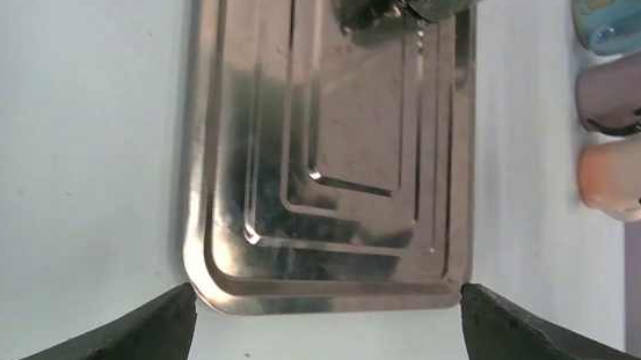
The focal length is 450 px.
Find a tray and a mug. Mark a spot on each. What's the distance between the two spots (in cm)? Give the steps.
Tray: at (329, 167), depth ~ 30.6 cm
Mug: at (625, 95), depth ~ 51.6 cm
Difference in the image plane ~ 35.9 cm
Depth difference = 51.6 - 30.6 = 21.0 cm
Straight-line distance = sqrt(difference in the image plane**2 + depth difference**2) = sqrt(35.9**2 + 21.0**2) = 41.6 cm
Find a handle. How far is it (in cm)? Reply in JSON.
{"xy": [607, 43], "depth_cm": 54.1}
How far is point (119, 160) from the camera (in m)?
0.221
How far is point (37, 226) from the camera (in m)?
0.199
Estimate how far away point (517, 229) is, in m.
0.462
